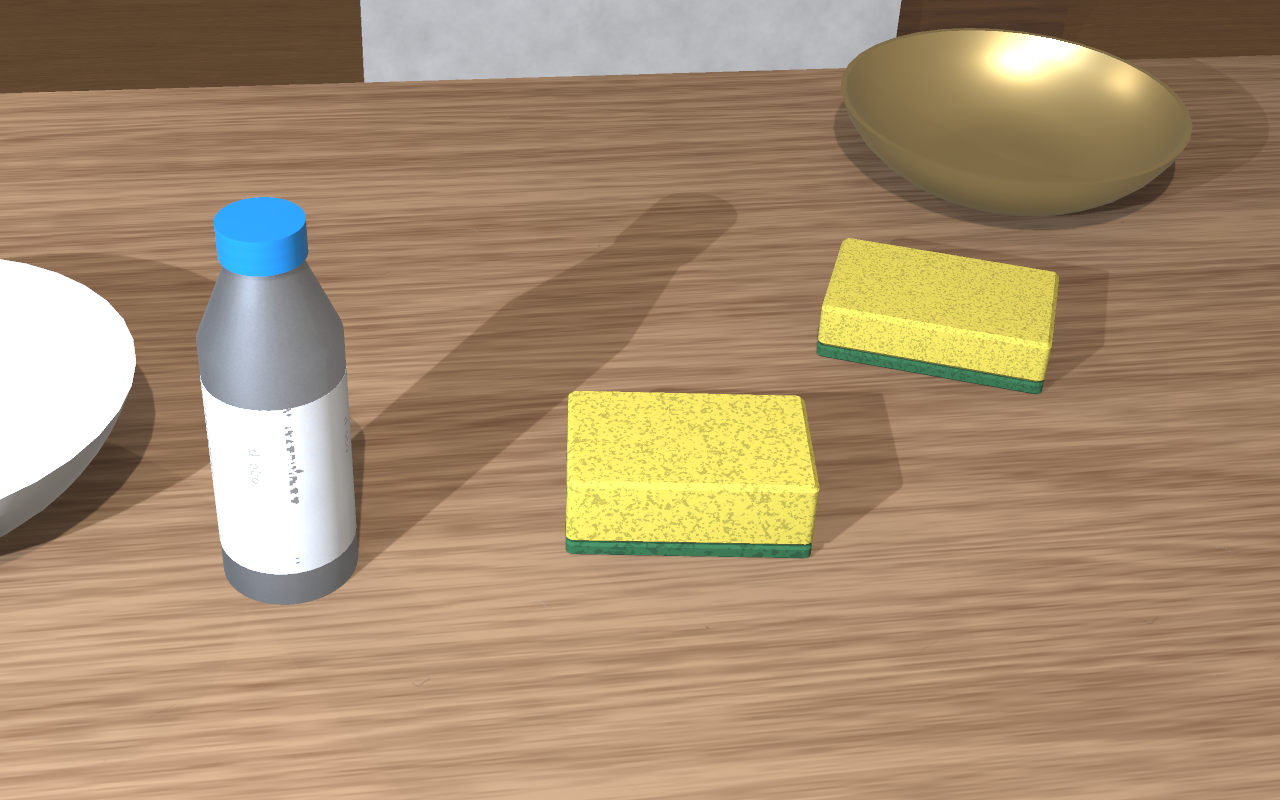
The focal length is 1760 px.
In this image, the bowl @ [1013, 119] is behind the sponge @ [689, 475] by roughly 32.1 centimetres.
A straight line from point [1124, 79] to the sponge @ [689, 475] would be 44.1 centimetres long.
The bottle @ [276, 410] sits 59.8 centimetres from the camera.
